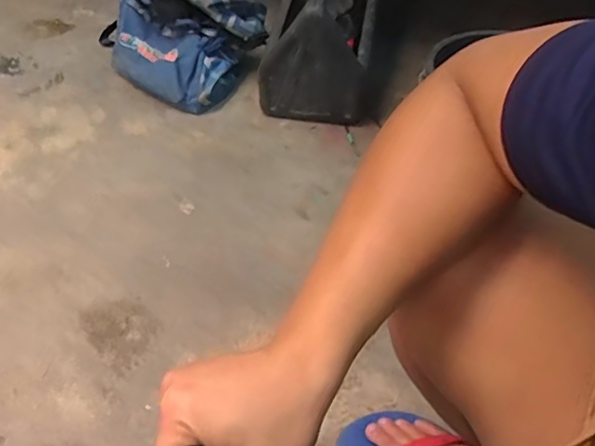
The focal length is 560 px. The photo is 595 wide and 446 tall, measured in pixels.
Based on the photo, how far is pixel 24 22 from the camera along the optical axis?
1.477 m

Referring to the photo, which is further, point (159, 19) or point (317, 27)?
point (159, 19)

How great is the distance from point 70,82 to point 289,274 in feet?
2.515

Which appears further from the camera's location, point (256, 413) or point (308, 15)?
point (308, 15)

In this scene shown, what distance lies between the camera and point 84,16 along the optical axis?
4.792 feet

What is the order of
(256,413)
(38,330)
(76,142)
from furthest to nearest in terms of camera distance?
(76,142)
(38,330)
(256,413)

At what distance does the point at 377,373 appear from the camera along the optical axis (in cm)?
81.8

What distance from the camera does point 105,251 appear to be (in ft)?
3.027

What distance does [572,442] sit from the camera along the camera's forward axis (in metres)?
0.431

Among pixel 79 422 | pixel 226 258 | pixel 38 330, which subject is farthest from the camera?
pixel 226 258

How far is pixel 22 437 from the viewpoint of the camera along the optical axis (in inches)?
28.23

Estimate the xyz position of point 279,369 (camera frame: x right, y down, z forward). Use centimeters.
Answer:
(-1.2, 8.6, 33.9)

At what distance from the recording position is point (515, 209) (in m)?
0.416

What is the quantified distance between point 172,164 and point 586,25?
0.859 metres

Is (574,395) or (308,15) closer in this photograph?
(574,395)

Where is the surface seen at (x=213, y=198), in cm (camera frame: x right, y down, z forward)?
(-16.0, -4.6, 104.3)

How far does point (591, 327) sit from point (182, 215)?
70.4cm

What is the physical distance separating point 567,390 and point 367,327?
0.521 ft

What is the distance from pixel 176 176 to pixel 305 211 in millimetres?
260

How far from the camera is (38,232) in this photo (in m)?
0.941

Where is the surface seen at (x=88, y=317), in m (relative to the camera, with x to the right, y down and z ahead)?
(-0.325, 0.147, 0.847)

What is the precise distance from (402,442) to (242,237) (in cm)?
39.7

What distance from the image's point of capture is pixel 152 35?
47.86 inches
